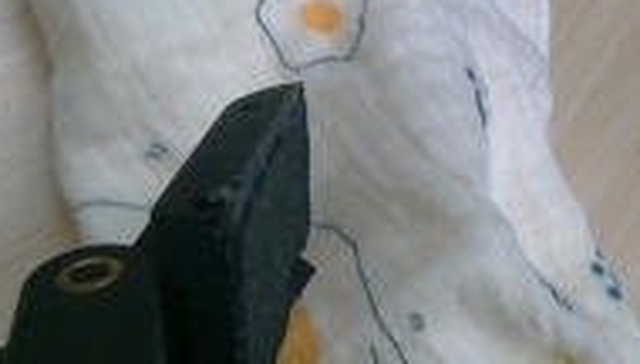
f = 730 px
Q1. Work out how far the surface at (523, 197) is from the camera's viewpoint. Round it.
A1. Maybe 17 centimetres.

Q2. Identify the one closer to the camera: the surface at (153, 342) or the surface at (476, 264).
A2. Going with the surface at (153, 342).

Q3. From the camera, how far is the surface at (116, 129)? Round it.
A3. 15 centimetres or so.

